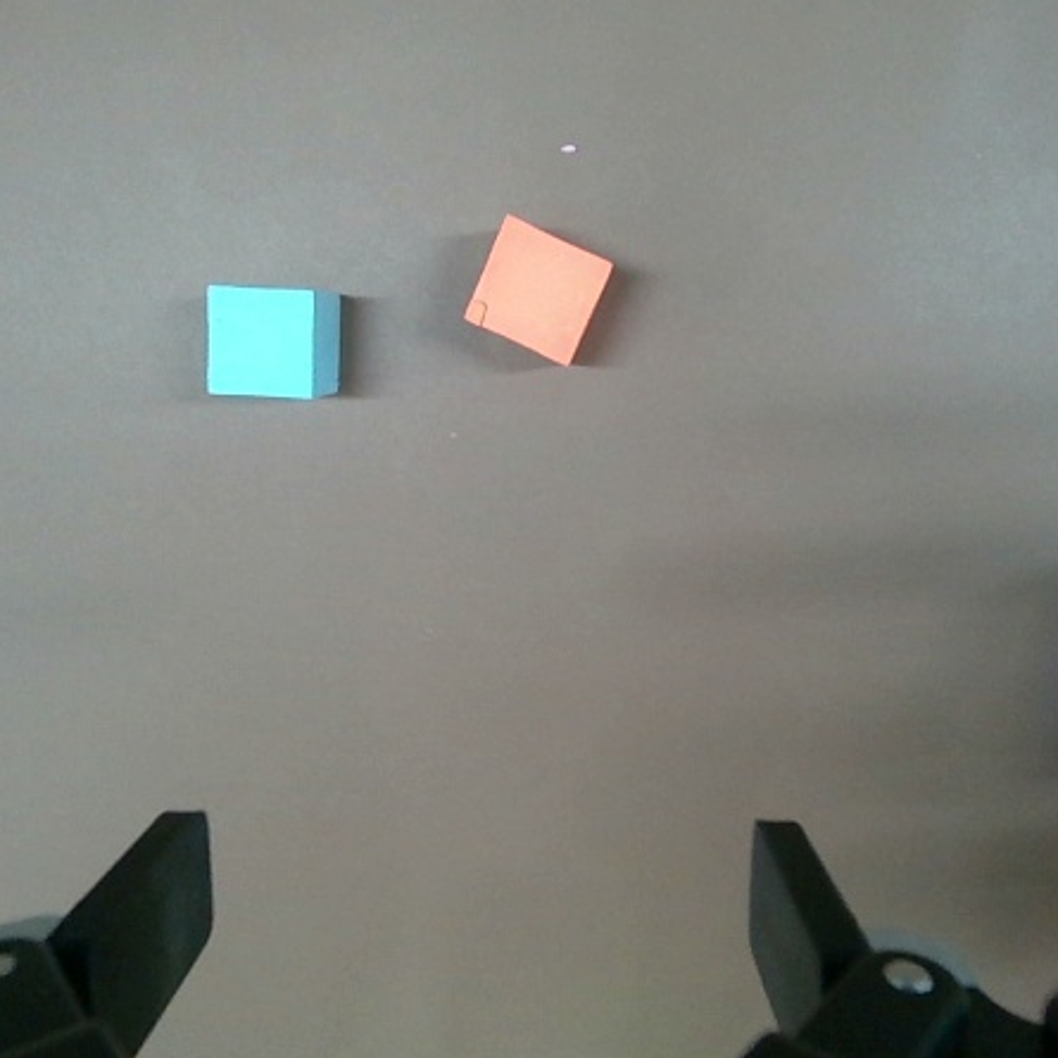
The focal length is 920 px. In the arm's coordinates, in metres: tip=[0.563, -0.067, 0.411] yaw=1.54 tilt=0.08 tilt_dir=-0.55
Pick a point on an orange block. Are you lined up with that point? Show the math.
Orange block: at (540, 284)
Where the gripper would land: (551, 511)
Gap right in the picture ≈ -0.002 m
Gap up in the picture ≈ 0.133 m
Picture right, in the arm's axes = (cos(yaw), sin(yaw)) = (cos(1.54), sin(1.54)) = (0.031, 1.000)
Picture up, in the arm's axes = (-sin(yaw), cos(yaw)) = (-1.000, 0.031)
Move = gap right · picture right + gap up · picture up = -0.002 · (0.031, 1.000) + 0.133 · (-1.000, 0.031) = (-0.133, 0.002) m
Goal = tip + move = (0.563, -0.067) + (-0.133, 0.002) = (0.430, -0.065) m
Distance to move = √((-0.133)² + 0.002²) = 0.133 m
Lined up (within 0.02 m)? 0.133 ≥ 0.02, so no
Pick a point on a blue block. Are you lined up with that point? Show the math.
Blue block: at (276, 336)
Where the gripper would land: (551, 511)
Gap right in the picture ≈ -0.146 m
Gap up in the picture ≈ 0.108 m
Picture right, in the arm's axes = (cos(yaw), sin(yaw)) = (cos(1.54), sin(1.54)) = (0.031, 1.000)
Picture up, in the arm's axes = (-sin(yaw), cos(yaw)) = (-1.000, 0.031)
Move = gap right · picture right + gap up · picture up = -0.146 · (0.031, 1.000) + 0.108 · (-1.000, 0.031) = (-0.113, -0.143) m
Goal = tip + move = (0.563, -0.067) + (-0.113, -0.143) = (0.450, -0.210) m
Distance to move = √((-0.113)² + (-0.143)²) = 0.182 m
Lined up (within 0.02 m)? 0.182 ≥ 0.02, so no
